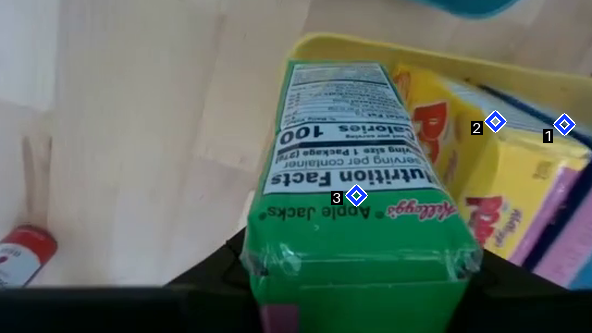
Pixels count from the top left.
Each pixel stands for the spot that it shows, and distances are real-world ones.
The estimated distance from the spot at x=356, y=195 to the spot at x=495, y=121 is 9 cm.
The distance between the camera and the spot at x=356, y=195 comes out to 7 cm.
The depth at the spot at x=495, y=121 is 13 cm.
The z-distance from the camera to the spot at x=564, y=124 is 15 cm.
